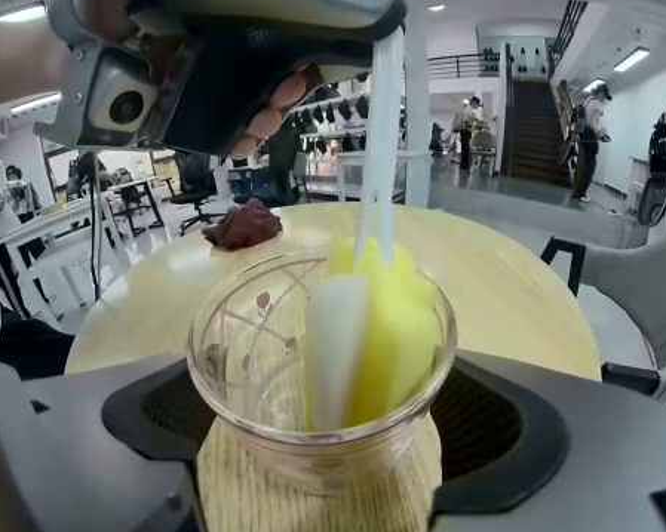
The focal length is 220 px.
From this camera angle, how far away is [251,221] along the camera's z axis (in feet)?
1.104

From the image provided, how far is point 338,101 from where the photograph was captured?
7.687 ft

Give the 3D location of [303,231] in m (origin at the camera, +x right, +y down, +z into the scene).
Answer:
(-0.051, -0.058, 0.377)

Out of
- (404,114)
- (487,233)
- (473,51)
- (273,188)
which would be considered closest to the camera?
(487,233)

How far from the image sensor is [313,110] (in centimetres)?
263.8

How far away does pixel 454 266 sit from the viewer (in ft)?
0.829

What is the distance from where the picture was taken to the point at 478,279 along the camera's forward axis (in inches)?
8.87

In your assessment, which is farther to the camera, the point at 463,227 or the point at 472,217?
the point at 472,217

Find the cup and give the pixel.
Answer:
(255, 369)

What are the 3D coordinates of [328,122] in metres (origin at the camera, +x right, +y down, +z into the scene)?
(-0.053, -1.899, 2.613)

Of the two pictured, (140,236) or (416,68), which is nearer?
(416,68)

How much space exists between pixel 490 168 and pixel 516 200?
72.51 inches

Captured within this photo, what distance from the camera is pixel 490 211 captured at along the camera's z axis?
2.426m

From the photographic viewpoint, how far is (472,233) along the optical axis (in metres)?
0.325

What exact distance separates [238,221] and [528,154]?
5.384 m

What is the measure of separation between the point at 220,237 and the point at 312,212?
20.9 cm

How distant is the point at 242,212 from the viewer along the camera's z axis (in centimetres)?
35.2

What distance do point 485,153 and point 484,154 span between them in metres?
0.039
